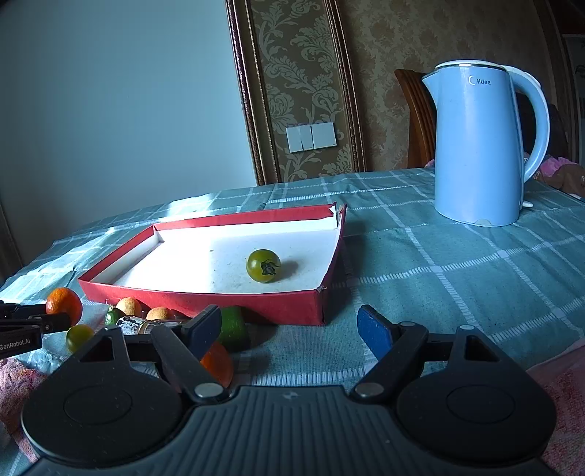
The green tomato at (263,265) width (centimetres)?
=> Approx. 3 cm
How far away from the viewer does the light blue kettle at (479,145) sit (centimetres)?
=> Approx. 28 cm
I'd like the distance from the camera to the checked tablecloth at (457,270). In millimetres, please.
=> Approx. 239 mm
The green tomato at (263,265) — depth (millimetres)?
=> Approx. 263 mm
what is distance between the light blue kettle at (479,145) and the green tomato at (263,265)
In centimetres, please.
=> Approx. 32 cm
